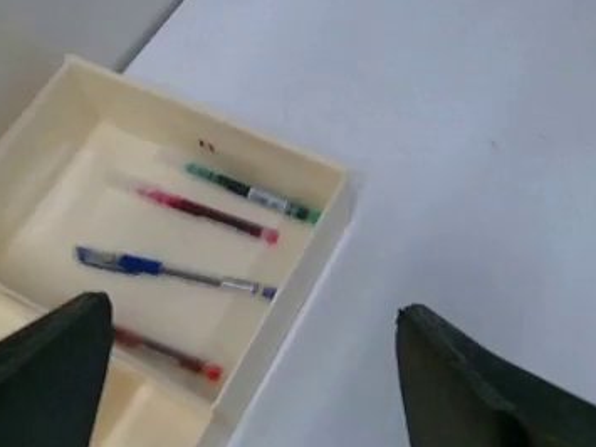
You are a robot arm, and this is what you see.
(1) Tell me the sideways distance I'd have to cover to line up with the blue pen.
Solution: 10.8 cm to the left
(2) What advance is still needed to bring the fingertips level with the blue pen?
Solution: 19.2 cm
